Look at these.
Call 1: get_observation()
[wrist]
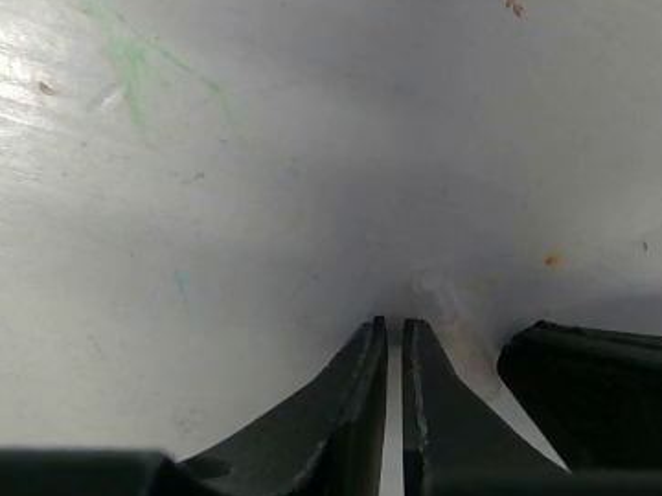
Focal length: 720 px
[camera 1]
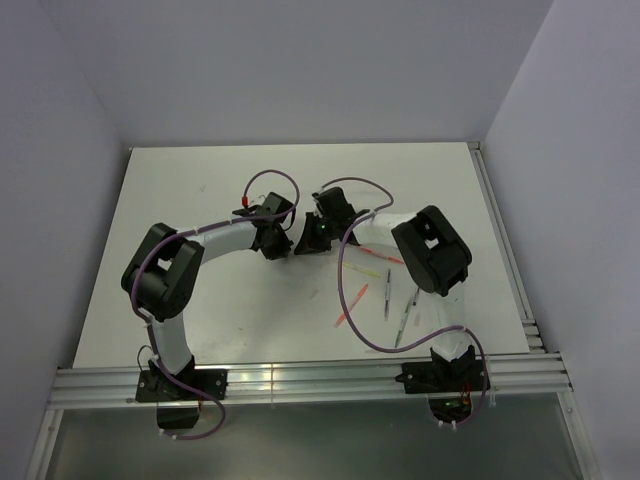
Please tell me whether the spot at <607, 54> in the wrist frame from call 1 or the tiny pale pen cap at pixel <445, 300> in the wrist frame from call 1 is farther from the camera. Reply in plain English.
Depth comparison of the spot at <607, 54> in the wrist frame from call 1 and the tiny pale pen cap at pixel <445, 300> in the wrist frame from call 1: the farther is the tiny pale pen cap at pixel <445, 300> in the wrist frame from call 1.
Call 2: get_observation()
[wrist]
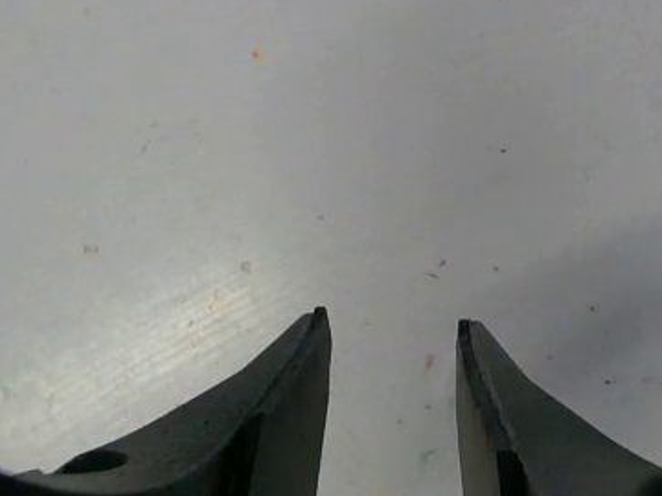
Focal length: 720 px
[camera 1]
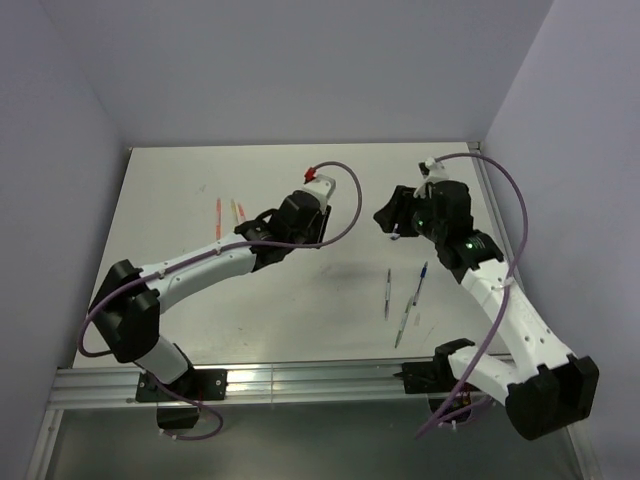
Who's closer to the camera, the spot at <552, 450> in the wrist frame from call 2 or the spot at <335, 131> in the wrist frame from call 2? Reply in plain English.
In the comparison between the spot at <552, 450> in the wrist frame from call 2 and the spot at <335, 131> in the wrist frame from call 2, the closer to the camera is the spot at <552, 450> in the wrist frame from call 2.
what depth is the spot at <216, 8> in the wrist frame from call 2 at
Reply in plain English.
The depth of the spot at <216, 8> in the wrist frame from call 2 is 31.8 cm.
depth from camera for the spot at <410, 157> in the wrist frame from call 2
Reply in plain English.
The spot at <410, 157> in the wrist frame from call 2 appears at a camera distance of 30.7 cm.
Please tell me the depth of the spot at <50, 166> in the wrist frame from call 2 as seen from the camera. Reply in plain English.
The estimated depth of the spot at <50, 166> in the wrist frame from call 2 from the camera is 31.7 cm.
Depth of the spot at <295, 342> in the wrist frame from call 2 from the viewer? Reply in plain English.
The range from the camera to the spot at <295, 342> in the wrist frame from call 2 is 13.0 cm.
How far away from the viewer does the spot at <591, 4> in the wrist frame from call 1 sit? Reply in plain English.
Measured from the camera, the spot at <591, 4> in the wrist frame from call 1 is 12.4 cm away.
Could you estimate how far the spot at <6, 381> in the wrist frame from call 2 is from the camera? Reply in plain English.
The spot at <6, 381> in the wrist frame from call 2 is at a depth of 31.0 cm.
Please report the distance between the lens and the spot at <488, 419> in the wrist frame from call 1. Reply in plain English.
The photo places the spot at <488, 419> in the wrist frame from call 1 at a depth of 9.2 cm.
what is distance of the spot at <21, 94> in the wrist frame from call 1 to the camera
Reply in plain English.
Relative to the camera, the spot at <21, 94> in the wrist frame from call 1 sits at a depth of 11.8 cm.
